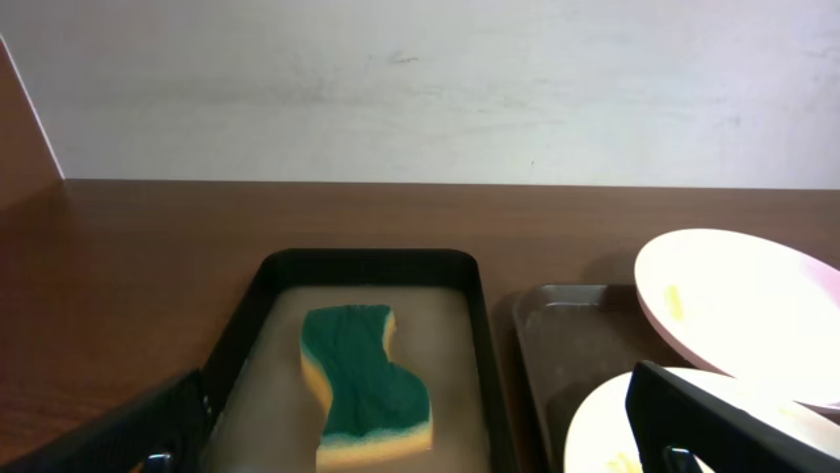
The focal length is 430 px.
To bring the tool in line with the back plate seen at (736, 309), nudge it right.
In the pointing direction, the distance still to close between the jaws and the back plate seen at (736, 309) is 240 mm.
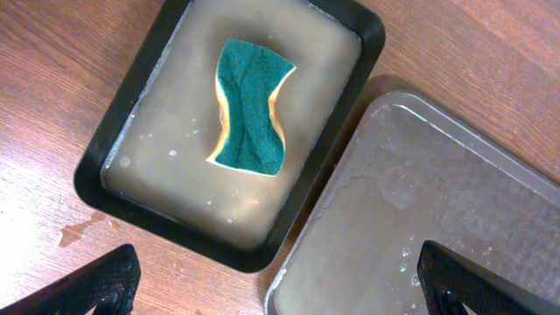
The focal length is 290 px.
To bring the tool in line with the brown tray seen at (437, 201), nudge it right.
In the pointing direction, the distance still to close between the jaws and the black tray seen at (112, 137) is 167 mm.
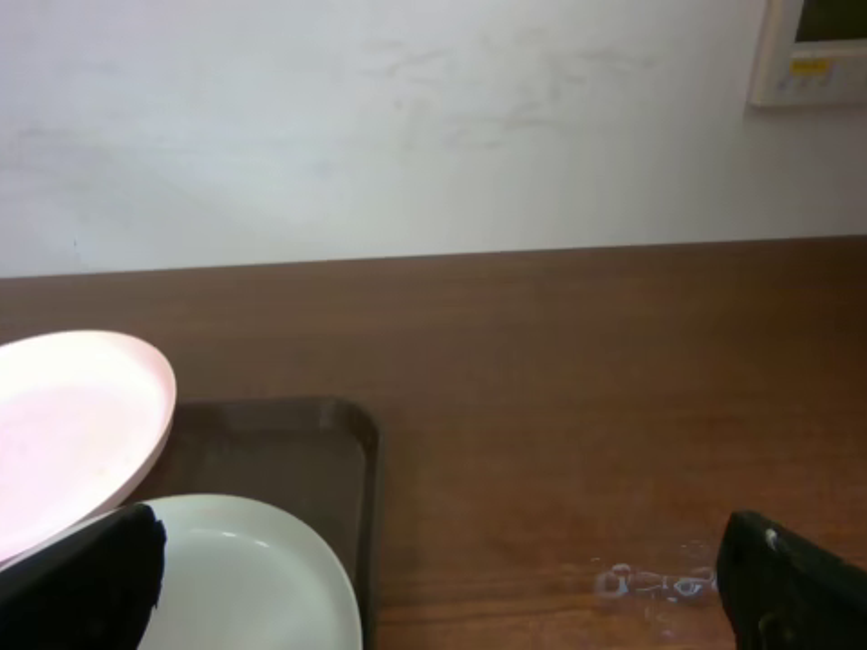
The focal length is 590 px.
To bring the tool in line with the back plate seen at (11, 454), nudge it left.
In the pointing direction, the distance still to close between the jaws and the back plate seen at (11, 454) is 226 mm.
